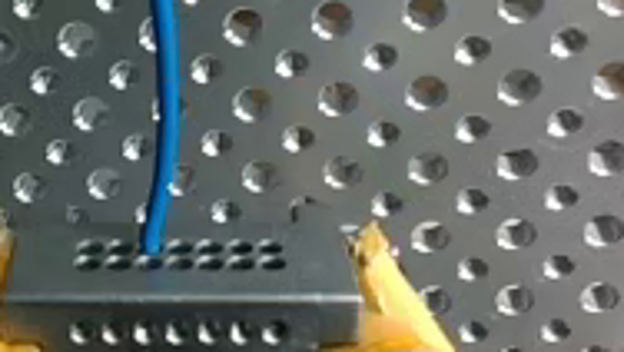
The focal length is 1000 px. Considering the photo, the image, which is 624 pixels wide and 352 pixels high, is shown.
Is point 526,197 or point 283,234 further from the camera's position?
point 526,197

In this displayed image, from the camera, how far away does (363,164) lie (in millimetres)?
247

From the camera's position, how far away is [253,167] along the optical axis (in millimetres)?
250

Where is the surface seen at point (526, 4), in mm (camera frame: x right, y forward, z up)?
(46, 228, 38)

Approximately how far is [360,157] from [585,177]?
5.2 centimetres

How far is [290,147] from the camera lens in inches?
9.68

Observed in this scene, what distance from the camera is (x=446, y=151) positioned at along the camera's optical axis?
0.244 m

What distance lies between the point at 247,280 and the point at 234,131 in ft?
0.424

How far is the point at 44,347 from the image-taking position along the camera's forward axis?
0.372 feet

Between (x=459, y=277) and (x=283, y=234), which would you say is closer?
(x=283, y=234)

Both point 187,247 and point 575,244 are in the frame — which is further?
point 575,244

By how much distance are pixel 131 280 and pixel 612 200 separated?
6.44 inches

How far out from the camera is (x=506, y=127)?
0.241 m

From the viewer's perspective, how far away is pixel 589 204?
0.824ft

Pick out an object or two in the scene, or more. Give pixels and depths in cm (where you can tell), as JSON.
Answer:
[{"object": "cable", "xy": [167, 38]}, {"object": "perforated table", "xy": [615, 38], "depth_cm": 23.0}, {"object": "connector", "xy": [180, 290], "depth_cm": 11.4}]

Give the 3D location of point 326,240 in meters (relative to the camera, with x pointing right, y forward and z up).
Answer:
(0.002, 0.125, -0.008)

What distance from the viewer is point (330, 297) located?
0.115 meters
